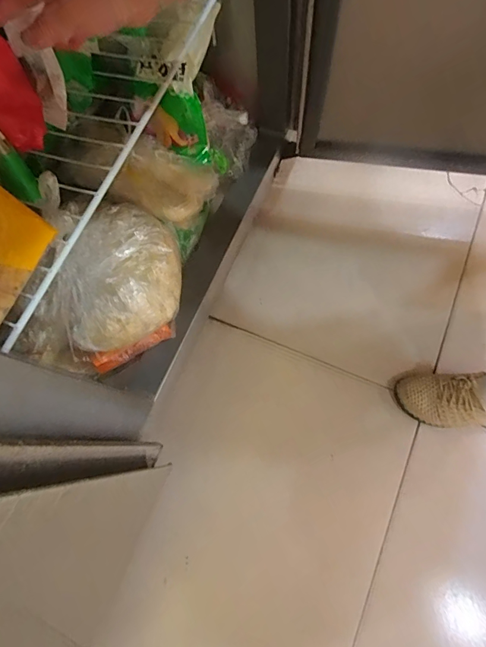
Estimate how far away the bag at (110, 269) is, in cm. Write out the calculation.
Endpoints: (159, 221), (80, 351)
Physical span ≈ 21.2 cm
Span in pixels = √((159 − 80)² + (351 − 221)²) = 152 px
Focal length ≈ 370 px
Depth = focal length × physical span / span in pixels = 370 × 21.2 / 152 = 51.6 cm
